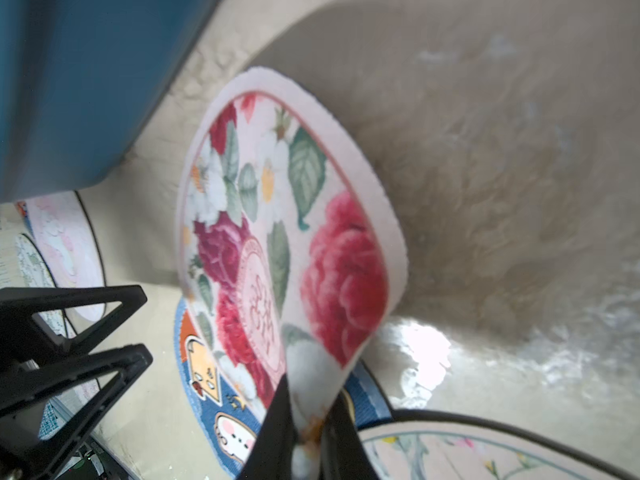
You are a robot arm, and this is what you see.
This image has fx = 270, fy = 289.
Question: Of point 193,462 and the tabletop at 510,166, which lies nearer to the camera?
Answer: The tabletop at 510,166.

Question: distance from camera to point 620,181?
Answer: 7.2 cm.

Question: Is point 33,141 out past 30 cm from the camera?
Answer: No.

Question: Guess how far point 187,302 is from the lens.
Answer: 18.8 cm.

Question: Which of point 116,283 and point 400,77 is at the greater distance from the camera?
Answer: Point 116,283.

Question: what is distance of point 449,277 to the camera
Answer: 9.8 cm.

